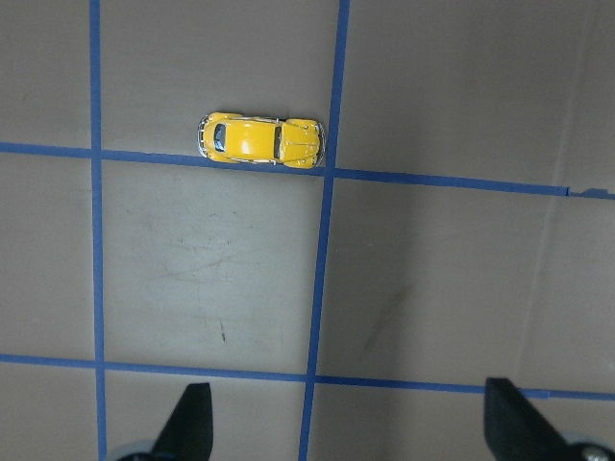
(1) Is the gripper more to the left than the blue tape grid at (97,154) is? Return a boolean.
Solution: false
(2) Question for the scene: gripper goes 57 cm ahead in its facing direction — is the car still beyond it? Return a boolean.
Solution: false
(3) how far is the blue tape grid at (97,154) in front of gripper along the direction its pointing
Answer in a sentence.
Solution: The axial distance from the jaws to the blue tape grid at (97,154) is 31.3 cm.
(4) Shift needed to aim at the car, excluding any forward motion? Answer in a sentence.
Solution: To line the gripper up with the car, it should move 8.8 cm left and 11.5 cm up.
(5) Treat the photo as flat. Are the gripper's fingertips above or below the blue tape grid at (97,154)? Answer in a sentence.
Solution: The gripper's fingertips appear below the blue tape grid at (97,154) in the photo.
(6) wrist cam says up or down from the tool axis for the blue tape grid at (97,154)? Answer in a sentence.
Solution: To point right at the blue tape grid at (97,154), the image-frame shift for the gripper is up.
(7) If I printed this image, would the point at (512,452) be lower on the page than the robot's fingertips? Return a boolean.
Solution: True.
